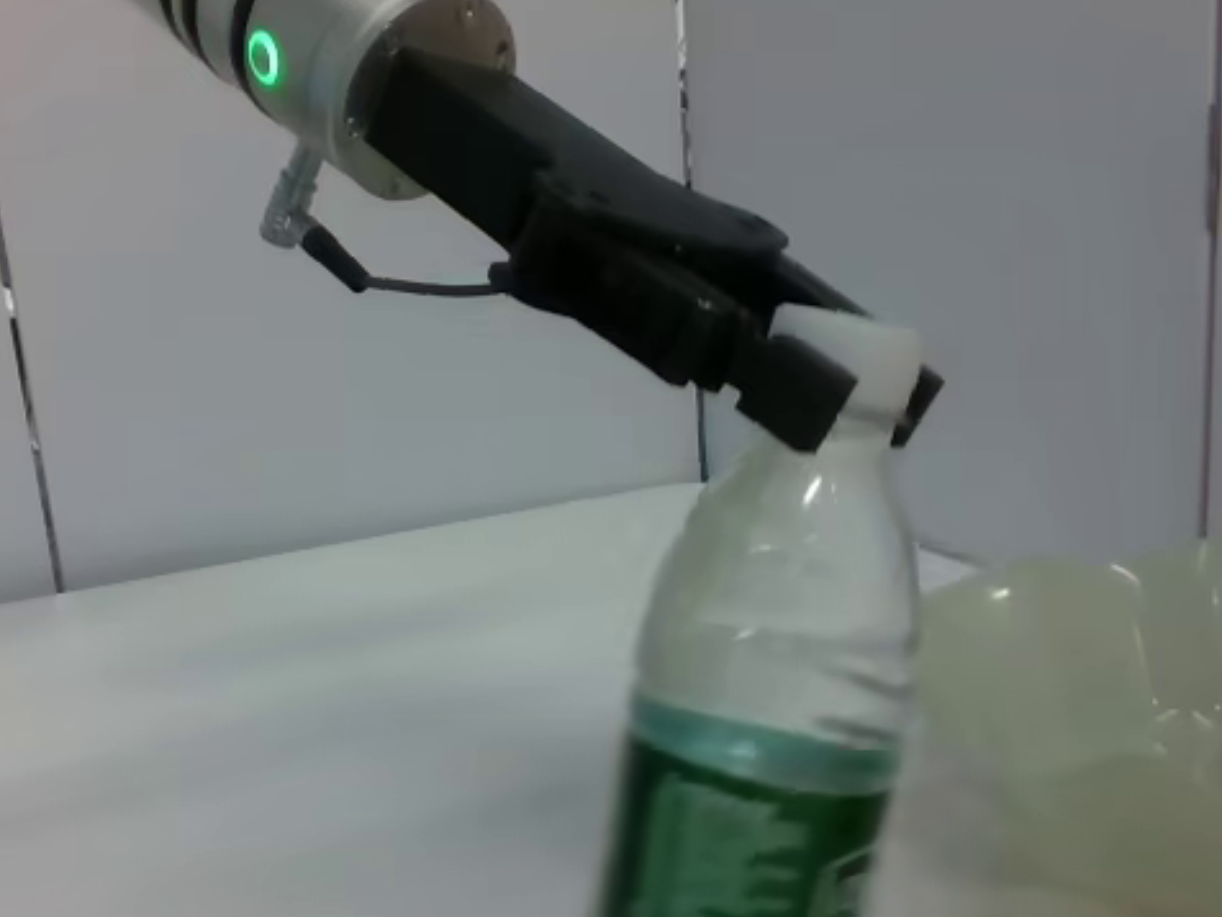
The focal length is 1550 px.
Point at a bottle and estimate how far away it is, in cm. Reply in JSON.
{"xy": [774, 687], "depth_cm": 32.6}
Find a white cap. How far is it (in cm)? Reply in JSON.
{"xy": [881, 353], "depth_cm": 33.2}
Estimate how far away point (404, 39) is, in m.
0.40
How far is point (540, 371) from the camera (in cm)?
93.5
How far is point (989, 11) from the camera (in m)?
0.68
